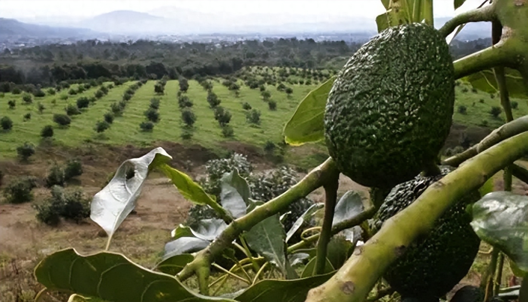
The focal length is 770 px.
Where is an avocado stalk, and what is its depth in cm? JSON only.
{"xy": [256, 218], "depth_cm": 48.3}
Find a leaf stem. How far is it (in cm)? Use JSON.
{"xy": [327, 222], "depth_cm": 51.1}
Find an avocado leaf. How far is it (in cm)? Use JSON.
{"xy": [309, 117], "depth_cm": 62.1}
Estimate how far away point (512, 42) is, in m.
0.459
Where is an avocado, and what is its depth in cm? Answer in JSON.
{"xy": [390, 105], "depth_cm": 46.9}
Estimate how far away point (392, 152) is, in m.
0.462
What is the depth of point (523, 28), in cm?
45.9
